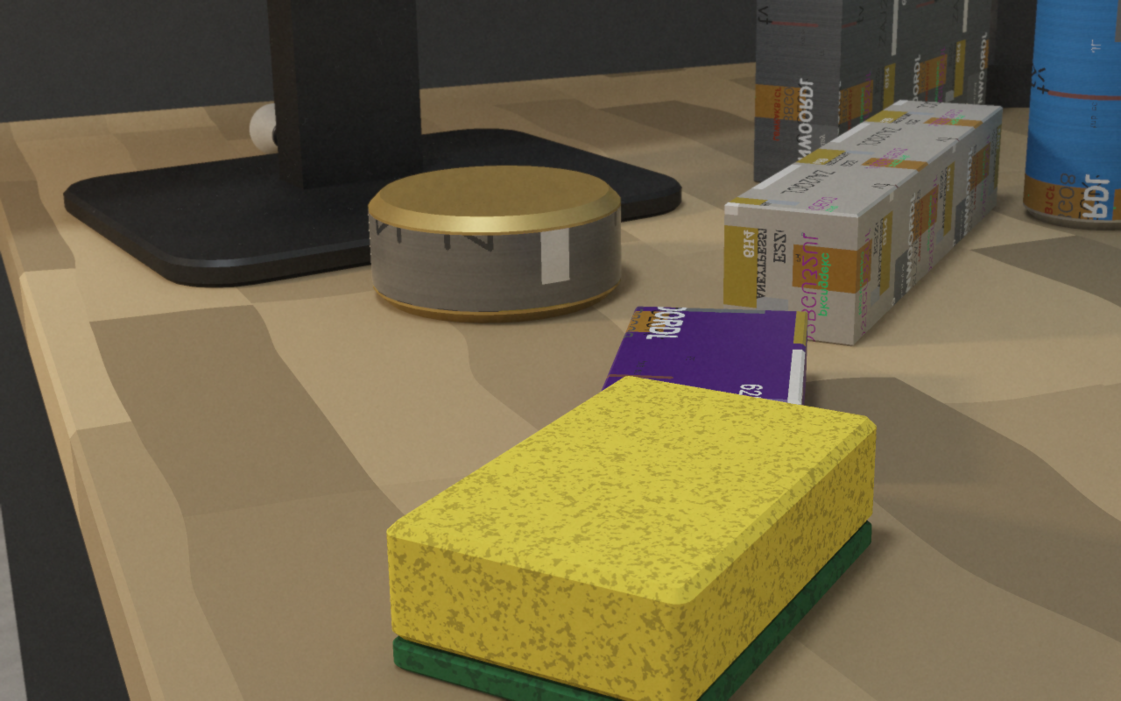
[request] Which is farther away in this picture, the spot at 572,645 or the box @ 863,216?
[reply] The box @ 863,216 is the more distant one.
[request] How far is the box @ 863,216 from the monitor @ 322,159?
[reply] It's about 265 millimetres.
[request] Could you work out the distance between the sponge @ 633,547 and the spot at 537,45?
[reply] Roughly 827 millimetres.
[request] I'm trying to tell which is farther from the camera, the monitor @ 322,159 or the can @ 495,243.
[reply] The monitor is farther.
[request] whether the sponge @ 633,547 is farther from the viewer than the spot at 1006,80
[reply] No.
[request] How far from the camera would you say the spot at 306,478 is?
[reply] Around 407 millimetres.
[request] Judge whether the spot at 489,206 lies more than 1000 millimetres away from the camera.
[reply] No.
